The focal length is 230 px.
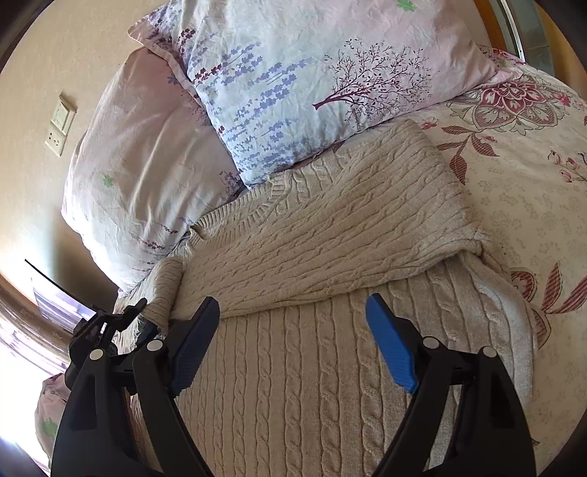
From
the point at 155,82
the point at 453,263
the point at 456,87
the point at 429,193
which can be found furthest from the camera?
the point at 155,82

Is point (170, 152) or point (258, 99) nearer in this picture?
point (258, 99)

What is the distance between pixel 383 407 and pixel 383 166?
7.03 inches

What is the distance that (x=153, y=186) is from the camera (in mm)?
312

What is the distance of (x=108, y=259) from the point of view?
1.294 feet

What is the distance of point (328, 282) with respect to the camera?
156mm

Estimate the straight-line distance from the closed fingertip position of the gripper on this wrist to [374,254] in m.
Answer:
0.061

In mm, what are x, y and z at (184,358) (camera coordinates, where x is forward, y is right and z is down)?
(67, -40, 44)

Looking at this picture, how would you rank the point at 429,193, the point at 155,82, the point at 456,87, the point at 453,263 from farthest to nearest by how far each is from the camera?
the point at 155,82
the point at 456,87
the point at 429,193
the point at 453,263

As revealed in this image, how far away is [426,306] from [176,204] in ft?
1.198

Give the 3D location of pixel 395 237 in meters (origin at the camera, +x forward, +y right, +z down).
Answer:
(0.144, 0.070, 0.000)

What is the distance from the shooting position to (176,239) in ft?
1.296

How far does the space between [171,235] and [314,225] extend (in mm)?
304

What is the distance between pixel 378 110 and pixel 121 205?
41.8 cm

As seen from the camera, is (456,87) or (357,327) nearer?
(357,327)

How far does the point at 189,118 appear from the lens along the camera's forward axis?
28.3cm

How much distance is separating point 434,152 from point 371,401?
18.3cm

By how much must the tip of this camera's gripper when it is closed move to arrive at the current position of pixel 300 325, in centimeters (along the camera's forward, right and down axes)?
(3.1, 0.4, 2.9)

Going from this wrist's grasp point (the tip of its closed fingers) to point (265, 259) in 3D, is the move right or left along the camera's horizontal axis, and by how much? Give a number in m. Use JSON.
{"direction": "left", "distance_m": 0.029}

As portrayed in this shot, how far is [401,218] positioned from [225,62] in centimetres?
27.5

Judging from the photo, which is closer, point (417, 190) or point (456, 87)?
point (417, 190)

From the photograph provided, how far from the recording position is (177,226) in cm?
36.8

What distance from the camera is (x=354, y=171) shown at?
194 millimetres

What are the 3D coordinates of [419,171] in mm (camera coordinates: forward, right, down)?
(148, 96, -51)

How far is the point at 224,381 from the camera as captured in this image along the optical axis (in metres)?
0.168

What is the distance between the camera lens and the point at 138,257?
1.277 feet

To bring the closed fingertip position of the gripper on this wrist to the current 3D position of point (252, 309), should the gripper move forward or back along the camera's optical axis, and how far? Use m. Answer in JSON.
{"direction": "forward", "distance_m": 0.066}
